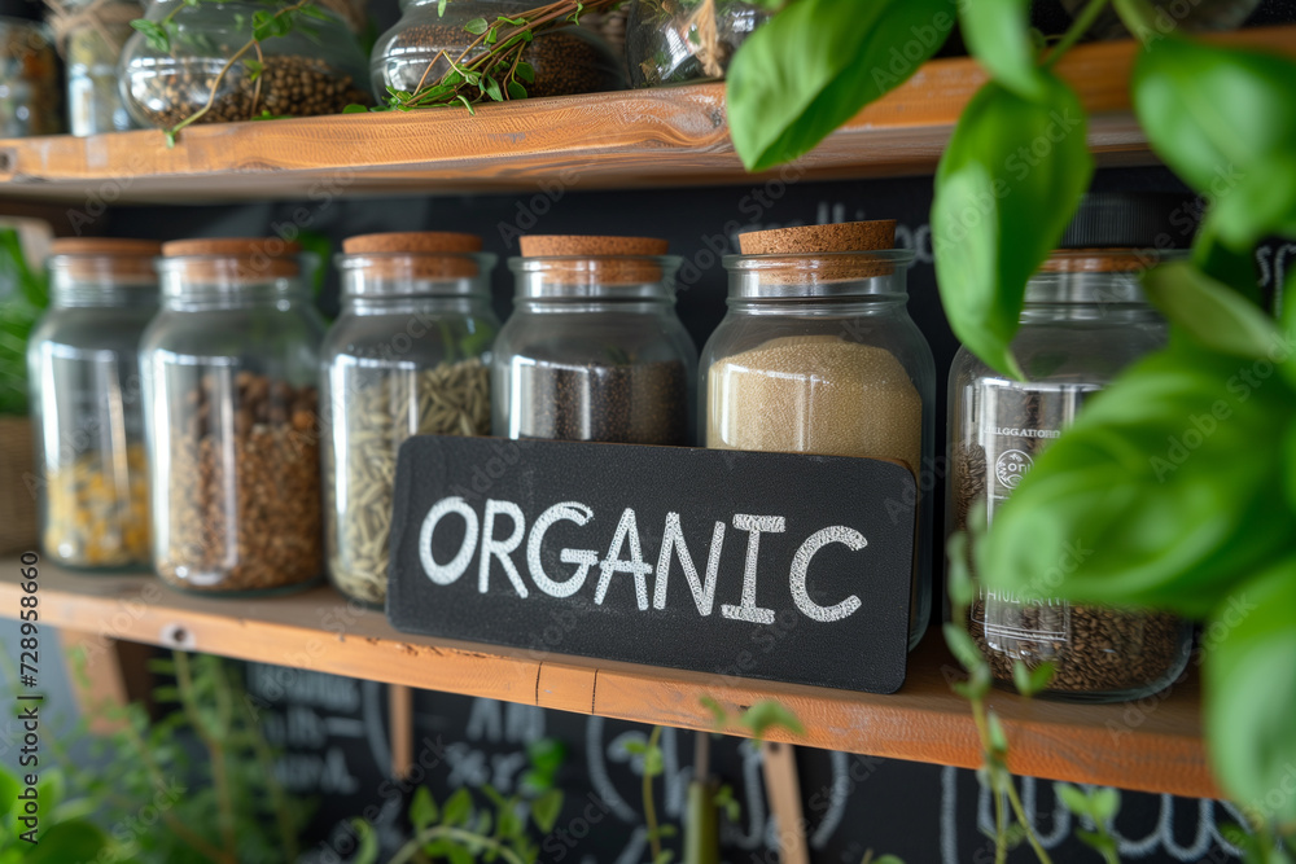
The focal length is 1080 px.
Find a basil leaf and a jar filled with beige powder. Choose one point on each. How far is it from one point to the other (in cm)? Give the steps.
Basil leaf: pixel (1005, 209), depth ≈ 26.7 cm
Jar filled with beige powder: pixel (824, 362), depth ≈ 38.4 cm
Gap in the image plane ≈ 3.9 cm
Depth gap = 38.4 - 26.7 = 11.7 cm
Total distance = √(gap in the image plane² + depth gap²) = √(3.9² + 11.7²) = 12.3 cm
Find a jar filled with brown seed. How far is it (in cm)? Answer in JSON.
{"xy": [1032, 415], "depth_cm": 36.1}
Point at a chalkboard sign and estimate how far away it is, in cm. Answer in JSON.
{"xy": [660, 556], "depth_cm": 39.6}
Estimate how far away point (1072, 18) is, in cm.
33.6
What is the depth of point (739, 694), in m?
0.377
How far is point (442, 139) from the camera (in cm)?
39.5
